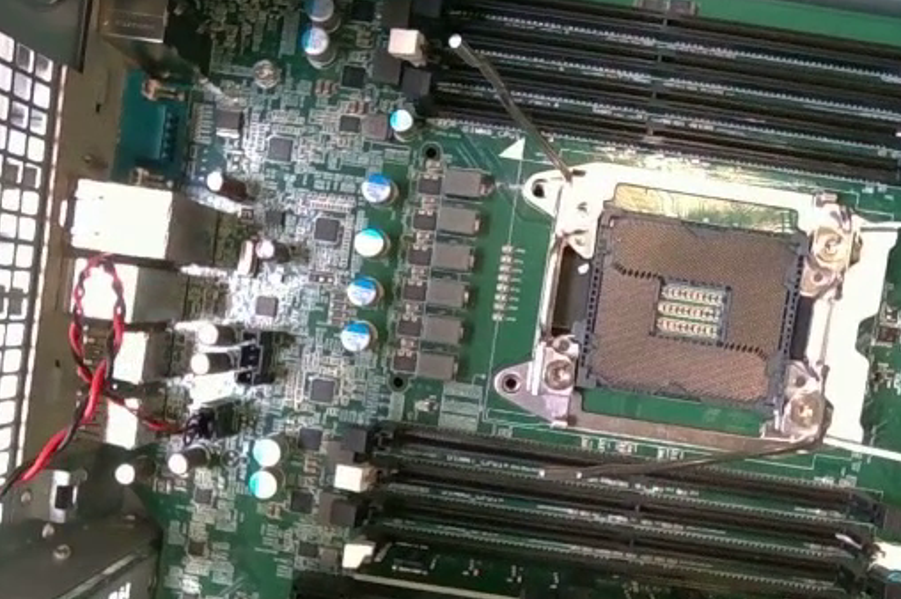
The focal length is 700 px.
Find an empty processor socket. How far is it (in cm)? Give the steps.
Location: (690, 309)
Edges: (592, 297), (794, 324)
Span in the image = √((794 − 592)² + (324 − 297)²) = 204 px
Physical span ≈ 5.8 cm
Depth = focal length × physical span ÷ span in the image = 700 × 5.8 ÷ 204 = 19.9 cm
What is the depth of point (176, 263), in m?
0.20
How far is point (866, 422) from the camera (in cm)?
20.3
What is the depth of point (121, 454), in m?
0.20
